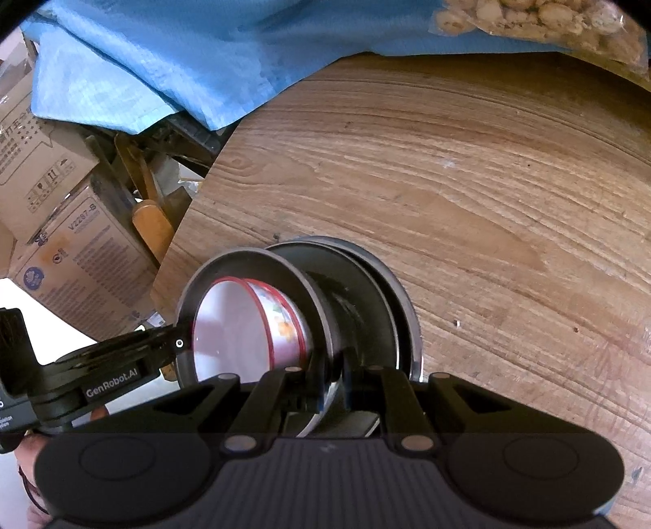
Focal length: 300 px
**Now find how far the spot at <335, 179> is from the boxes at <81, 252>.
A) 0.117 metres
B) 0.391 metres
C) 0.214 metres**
B)

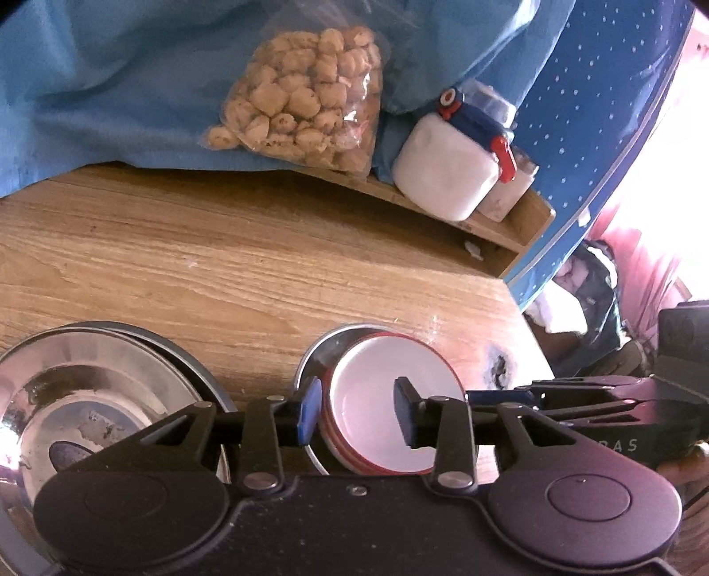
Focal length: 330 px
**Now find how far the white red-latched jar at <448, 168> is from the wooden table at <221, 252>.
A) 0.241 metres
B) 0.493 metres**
A)

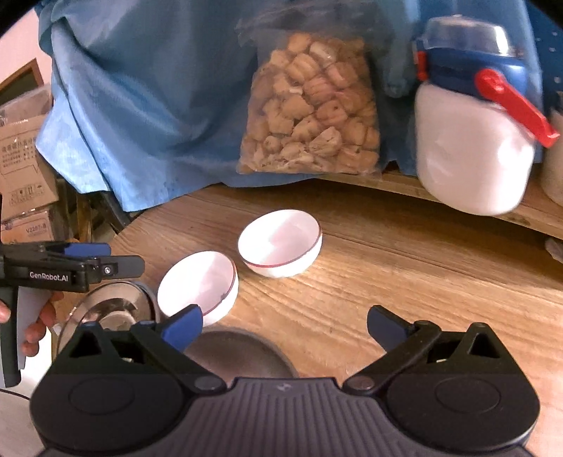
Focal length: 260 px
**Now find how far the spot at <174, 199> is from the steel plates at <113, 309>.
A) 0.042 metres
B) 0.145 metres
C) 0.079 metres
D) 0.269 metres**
D)

